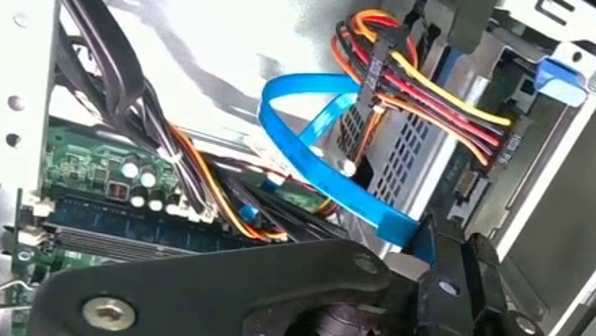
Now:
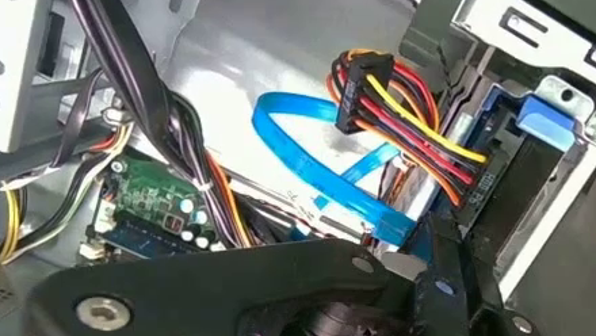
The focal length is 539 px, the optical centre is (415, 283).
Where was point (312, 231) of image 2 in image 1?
[286, 180]
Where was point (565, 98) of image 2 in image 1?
[575, 59]
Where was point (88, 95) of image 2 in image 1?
hidden
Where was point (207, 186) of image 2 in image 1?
[178, 157]
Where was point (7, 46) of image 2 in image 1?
[24, 79]
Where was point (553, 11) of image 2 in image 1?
out of view
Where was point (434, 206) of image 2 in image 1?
[452, 163]
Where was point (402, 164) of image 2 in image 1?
[377, 106]
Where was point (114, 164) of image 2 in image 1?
hidden
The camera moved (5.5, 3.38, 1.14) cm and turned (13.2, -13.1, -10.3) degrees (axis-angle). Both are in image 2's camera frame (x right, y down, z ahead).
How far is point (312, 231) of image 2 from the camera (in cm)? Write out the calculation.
In image 1: (286, 180)
Lens distortion: small
With the camera's turn undone = (286, 180) rotated by (-13.2, 13.1, 10.3) degrees = (421, 297)
Disparity in x = 421 − 312 = 109 px
Pixels from centre = 421 − 415 = 6 px
Depth = (focal length × move right − pixels from centre × move ahead) / disparity = (539 × 5.5 − 6 × 1.14) / 109 = (2964.5 − 6.84) / 109 = 2957.66 / 109 = 27.1 cm
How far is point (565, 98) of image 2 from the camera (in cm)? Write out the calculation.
In image 1: (575, 59)
Lens distortion: small
With the camera's turn undone = (575, 59) rotated by (-13.2, 13.1, 10.3) degrees = (735, 222)
Disparity in x = 735 − 565 = 170 px
Pixels from centre = 735 − 415 = 320 px
Depth = (focal length × move right − pixels from centre × move ahead) / disparity = (539 × 5.5 − 320 × 1.14) / 170 = (2964.5 − 364.8) / 170 = 2599.7 / 170 = 15.3 cm
